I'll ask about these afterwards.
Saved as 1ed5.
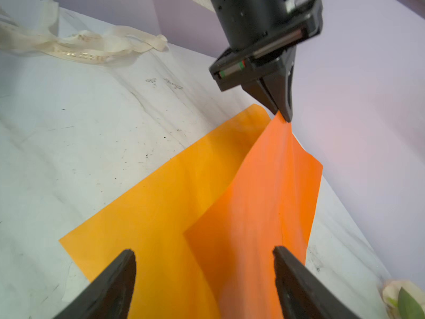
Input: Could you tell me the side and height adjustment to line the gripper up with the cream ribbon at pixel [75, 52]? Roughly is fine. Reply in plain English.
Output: 21 centimetres left and 10 centimetres up to line up with the cream ribbon at pixel [75, 52].
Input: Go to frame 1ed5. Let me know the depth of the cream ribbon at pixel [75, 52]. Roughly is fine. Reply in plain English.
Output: Roughly 30 centimetres from the viewpoint.
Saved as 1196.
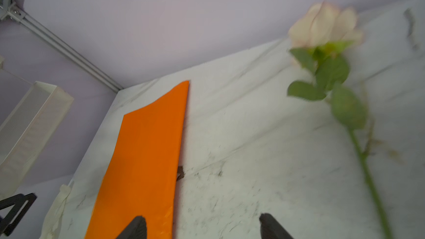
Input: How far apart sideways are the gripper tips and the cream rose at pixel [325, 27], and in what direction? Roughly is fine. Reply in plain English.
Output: Looks like 15 centimetres right.
